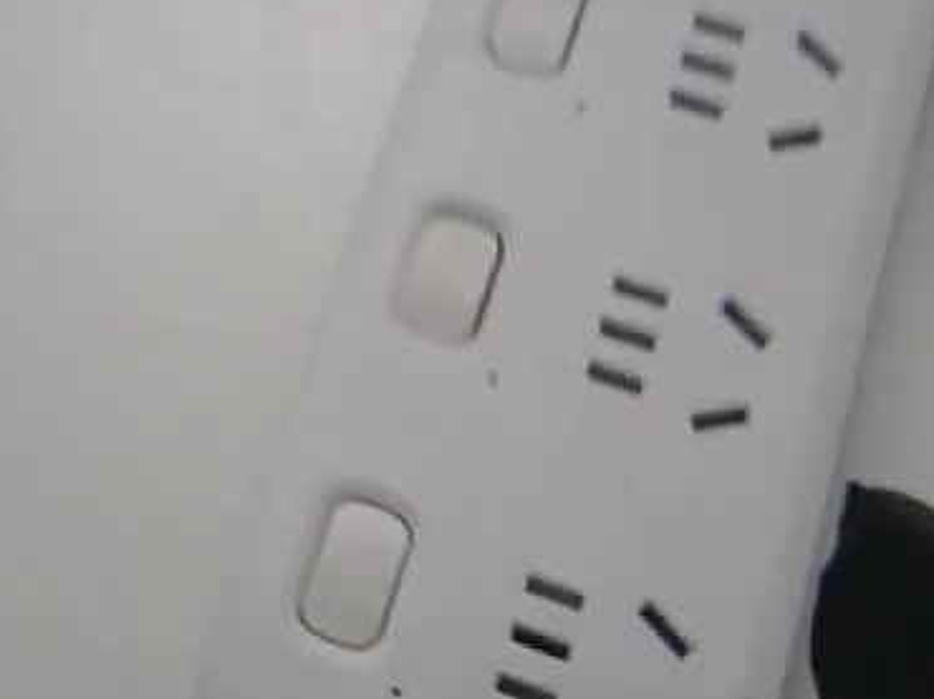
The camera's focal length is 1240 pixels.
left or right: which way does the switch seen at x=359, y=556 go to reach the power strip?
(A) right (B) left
A
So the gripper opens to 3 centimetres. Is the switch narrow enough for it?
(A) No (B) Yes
B
